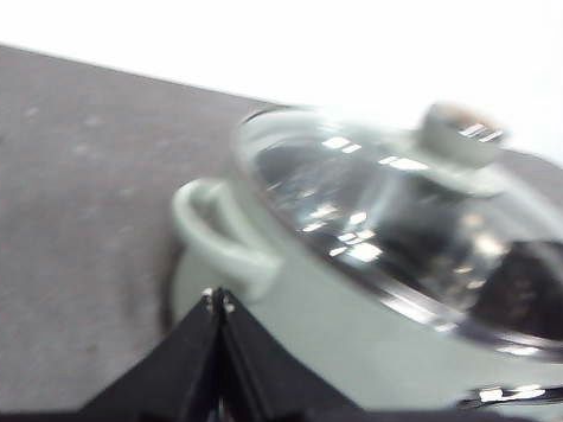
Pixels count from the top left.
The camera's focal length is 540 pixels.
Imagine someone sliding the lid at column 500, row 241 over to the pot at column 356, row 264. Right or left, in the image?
left

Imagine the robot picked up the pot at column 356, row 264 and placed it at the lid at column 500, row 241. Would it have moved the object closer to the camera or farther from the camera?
farther

